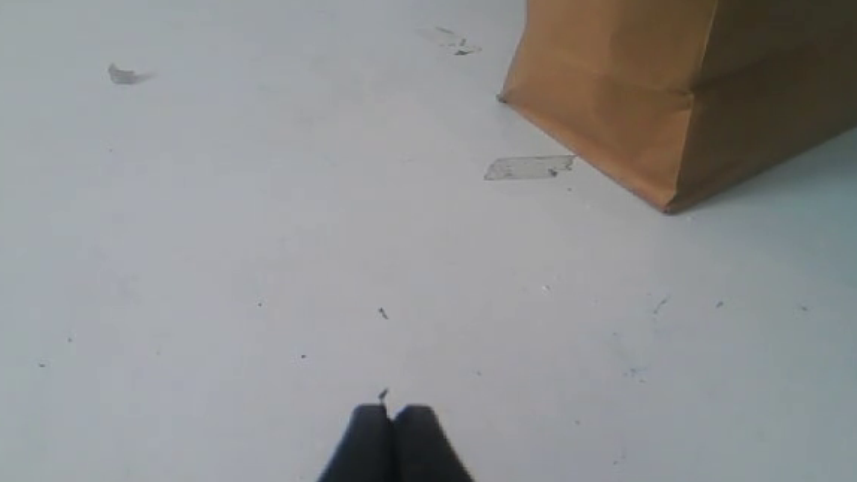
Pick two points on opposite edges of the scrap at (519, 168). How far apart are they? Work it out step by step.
Actual size ~ 4.6 cm
Edges: (486, 170), (571, 165)
Size in the image = sqrt((571 - 486)**2 + (170 - 165)**2) = 85 px
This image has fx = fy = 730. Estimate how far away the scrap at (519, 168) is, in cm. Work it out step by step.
Depth = focal length * actual size / size in the image = 730 * 4.6 / 85 = 39.5 cm
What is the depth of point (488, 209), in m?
0.37
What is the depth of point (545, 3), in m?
0.39
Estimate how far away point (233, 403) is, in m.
0.28
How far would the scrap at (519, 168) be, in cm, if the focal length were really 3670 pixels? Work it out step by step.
Depth = focal length * actual size / size in the image = 3670 * 4.6 / 85 = 198.6 cm
